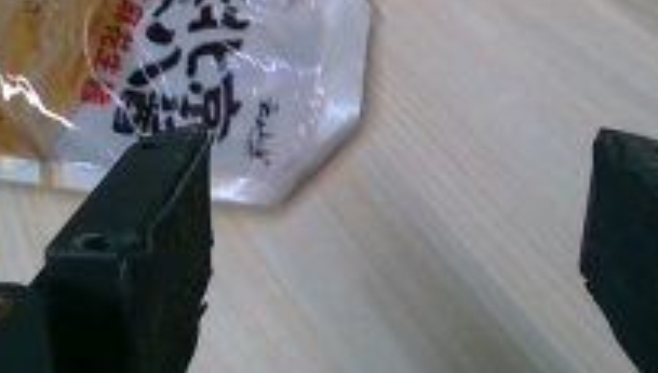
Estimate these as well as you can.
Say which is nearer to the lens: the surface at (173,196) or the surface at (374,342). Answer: surface at (173,196)
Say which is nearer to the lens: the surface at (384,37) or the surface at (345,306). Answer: surface at (345,306)
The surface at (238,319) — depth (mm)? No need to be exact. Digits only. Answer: 167
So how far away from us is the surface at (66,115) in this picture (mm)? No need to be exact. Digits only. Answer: 188
